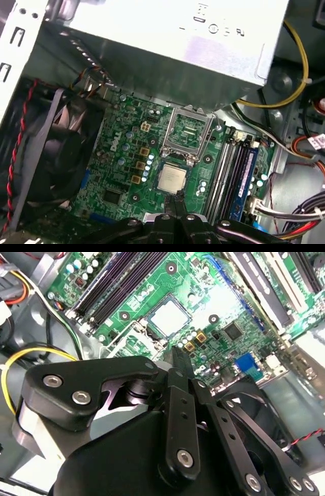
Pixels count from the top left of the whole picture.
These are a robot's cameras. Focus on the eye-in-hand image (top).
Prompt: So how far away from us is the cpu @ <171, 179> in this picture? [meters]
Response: 0.254 m

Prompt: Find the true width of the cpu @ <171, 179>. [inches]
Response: 1.4 in

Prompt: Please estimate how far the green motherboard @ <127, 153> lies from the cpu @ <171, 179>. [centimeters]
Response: 6.5 cm

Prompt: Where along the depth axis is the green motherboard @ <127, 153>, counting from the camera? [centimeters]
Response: 26.3 cm

